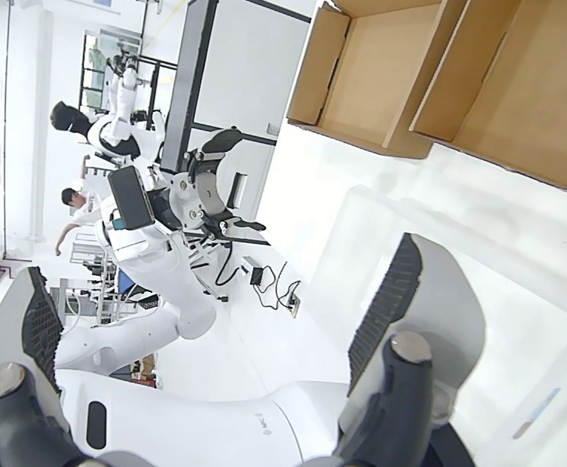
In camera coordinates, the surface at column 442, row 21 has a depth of 44 centimetres.
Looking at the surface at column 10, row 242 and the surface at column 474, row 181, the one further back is the surface at column 10, row 242.
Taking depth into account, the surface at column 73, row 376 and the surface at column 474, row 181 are 55 centimetres apart.
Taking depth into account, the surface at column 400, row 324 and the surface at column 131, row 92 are 189 centimetres apart.
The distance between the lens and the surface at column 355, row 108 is 66 centimetres.
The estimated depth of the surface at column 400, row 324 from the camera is 9 centimetres.
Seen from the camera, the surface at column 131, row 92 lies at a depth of 166 centimetres.
